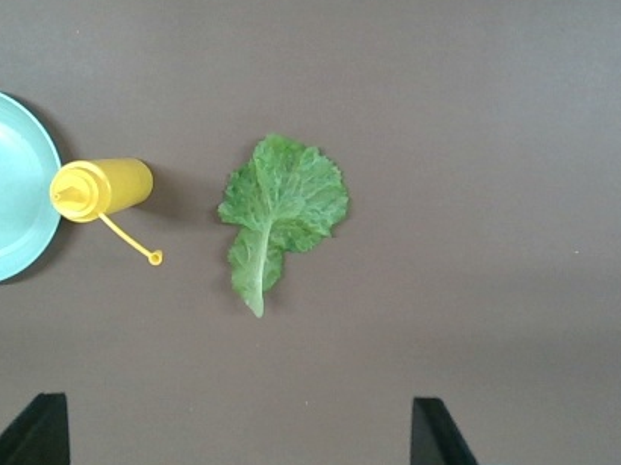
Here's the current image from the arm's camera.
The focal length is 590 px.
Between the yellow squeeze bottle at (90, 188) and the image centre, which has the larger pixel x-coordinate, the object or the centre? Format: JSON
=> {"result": "the centre"}
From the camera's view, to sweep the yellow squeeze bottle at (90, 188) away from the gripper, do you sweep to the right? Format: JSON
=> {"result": "no"}
